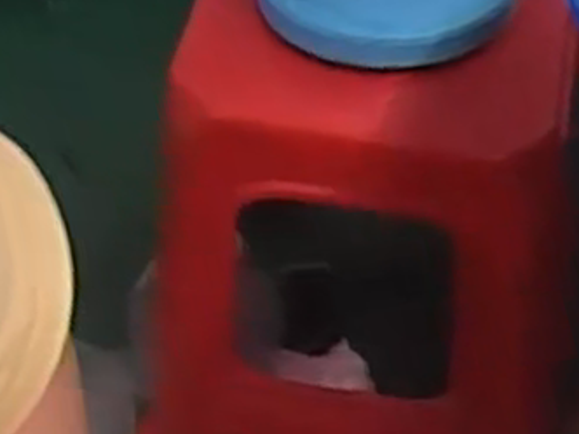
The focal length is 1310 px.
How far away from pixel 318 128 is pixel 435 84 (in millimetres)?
99

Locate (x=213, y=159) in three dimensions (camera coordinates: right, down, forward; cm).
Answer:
(-5.9, -4.5, 102.3)

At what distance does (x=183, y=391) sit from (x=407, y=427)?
221 millimetres

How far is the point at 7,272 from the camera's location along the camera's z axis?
0.332m

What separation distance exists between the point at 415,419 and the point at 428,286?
0.256 m

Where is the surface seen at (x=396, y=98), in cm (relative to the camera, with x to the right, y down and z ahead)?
(8.1, -9.0, 98.8)

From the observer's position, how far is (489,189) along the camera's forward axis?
0.964 meters

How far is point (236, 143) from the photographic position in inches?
39.25

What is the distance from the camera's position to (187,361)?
4.042ft

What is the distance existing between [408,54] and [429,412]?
14.25 inches

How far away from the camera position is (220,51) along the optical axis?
1.008 meters

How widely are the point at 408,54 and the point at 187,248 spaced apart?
268 millimetres

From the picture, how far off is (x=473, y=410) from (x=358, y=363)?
0.729 feet

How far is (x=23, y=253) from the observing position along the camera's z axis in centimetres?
33.7

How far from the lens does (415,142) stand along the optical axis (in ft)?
3.080

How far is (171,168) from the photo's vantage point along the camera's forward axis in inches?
42.01

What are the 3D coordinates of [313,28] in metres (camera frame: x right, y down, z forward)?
(0.018, -0.140, 0.976)

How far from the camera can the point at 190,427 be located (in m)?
1.292
